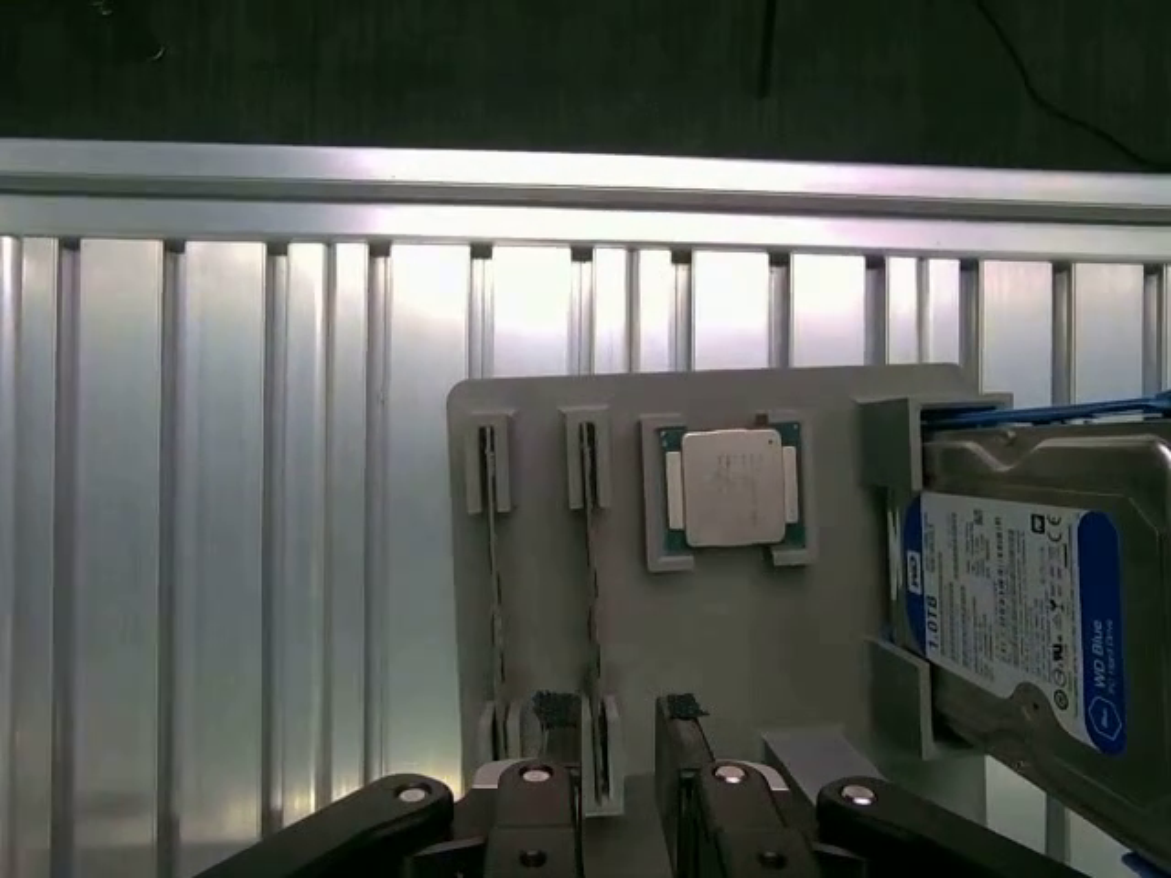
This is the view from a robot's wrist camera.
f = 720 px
Operator: If the camera pans right, does the hard drive at (1031, 571) leave the frame earlier or later than whatever is at the centre right now?
Robot: Later
Operator: Which way, left or right in the camera's view, would the hard drive at (1031, 571) move if kicked on the side turned toward the square silver processor at (734, 467)?
Robot: Right
